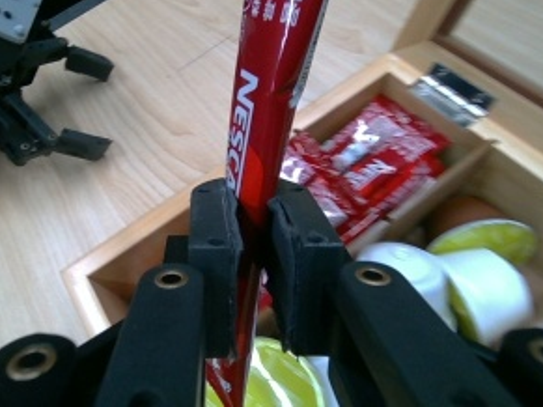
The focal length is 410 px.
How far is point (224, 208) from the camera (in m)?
0.091
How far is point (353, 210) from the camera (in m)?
0.196
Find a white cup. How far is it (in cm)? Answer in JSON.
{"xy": [491, 301], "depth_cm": 17.8}
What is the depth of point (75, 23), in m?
0.439
